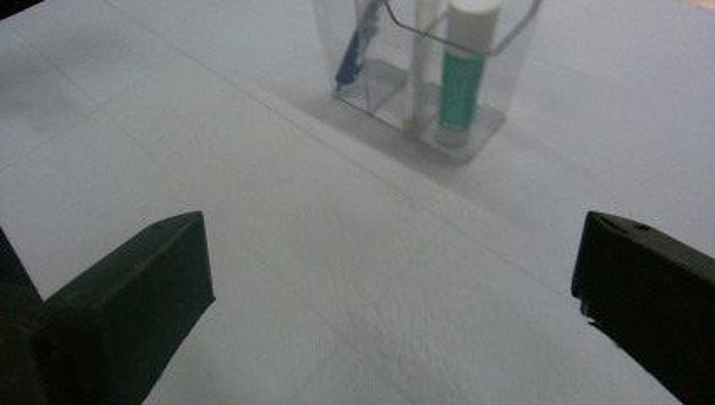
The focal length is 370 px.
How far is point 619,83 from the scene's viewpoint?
0.27 meters

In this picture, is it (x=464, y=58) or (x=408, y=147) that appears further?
(x=408, y=147)

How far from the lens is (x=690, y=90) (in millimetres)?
263

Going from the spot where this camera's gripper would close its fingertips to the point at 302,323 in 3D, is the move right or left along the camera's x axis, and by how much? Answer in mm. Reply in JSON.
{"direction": "left", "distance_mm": 39}

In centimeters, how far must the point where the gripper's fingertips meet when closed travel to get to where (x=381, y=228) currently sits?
11.8

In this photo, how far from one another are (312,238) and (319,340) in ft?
0.20

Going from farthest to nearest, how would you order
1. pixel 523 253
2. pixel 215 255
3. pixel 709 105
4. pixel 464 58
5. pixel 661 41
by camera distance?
pixel 661 41
pixel 709 105
pixel 215 255
pixel 523 253
pixel 464 58

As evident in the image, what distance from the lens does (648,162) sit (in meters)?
0.23

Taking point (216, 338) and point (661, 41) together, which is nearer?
point (216, 338)

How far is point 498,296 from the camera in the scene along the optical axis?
0.657ft

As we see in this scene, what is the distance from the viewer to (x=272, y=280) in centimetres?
21.9

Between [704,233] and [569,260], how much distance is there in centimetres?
7.8

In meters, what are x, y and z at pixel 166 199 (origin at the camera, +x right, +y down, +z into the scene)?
(-0.137, -0.001, 0.262)

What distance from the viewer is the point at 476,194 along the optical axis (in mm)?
236

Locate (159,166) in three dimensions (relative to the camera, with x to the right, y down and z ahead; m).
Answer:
(-0.151, -0.027, 0.280)

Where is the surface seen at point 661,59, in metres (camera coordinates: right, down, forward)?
(0.236, -0.110, 0.281)

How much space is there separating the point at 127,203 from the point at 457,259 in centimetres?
23.3

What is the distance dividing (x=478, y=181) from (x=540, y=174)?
0.133ft

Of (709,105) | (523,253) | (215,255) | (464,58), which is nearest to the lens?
(464,58)

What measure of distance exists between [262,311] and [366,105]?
0.554 ft

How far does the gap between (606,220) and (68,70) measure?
465 mm

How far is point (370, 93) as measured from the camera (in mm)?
271

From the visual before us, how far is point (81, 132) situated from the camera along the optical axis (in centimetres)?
31.1

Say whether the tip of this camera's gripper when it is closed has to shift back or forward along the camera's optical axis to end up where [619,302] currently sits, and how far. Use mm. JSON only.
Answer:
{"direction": "back", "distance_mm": 36}

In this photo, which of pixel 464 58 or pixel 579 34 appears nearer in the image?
pixel 464 58

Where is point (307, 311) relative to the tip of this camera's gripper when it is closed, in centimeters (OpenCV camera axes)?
(-3.7, 5.5, 9.5)

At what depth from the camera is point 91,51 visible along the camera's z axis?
378mm
